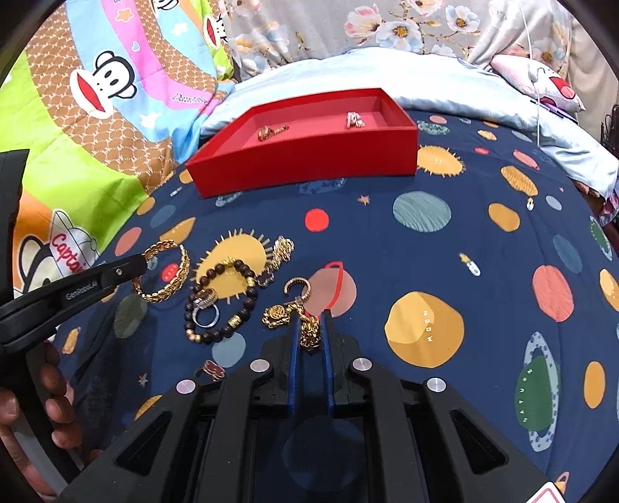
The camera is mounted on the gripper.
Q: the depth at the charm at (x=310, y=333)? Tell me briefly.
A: The charm at (x=310, y=333) is at a depth of 0.129 m.
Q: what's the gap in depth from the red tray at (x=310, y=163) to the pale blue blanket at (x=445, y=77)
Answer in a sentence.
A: Relative to the camera, the pale blue blanket at (x=445, y=77) is deeper than the red tray at (x=310, y=163) by 0.276 m.
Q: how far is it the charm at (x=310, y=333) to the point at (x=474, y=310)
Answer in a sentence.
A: Going straight from the charm at (x=310, y=333) to the point at (x=474, y=310) covers 0.101 m.
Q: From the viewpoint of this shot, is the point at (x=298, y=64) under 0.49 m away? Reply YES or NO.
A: NO.
